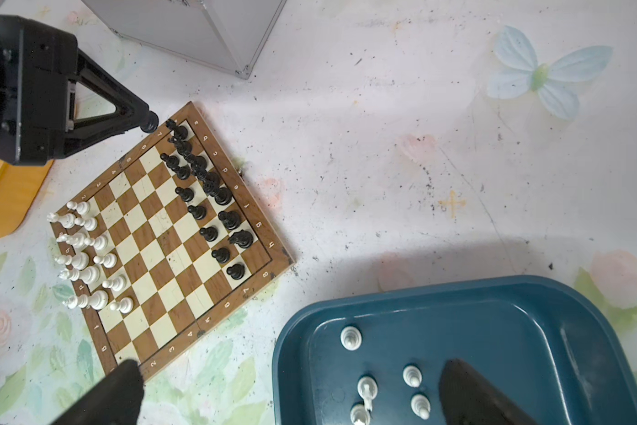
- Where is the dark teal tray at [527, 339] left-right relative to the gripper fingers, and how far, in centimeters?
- It comes to 20.9 centimeters right.
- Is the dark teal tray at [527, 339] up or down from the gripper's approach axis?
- Move down.
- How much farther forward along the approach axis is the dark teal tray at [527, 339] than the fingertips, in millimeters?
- About 125 millimeters, forward only.
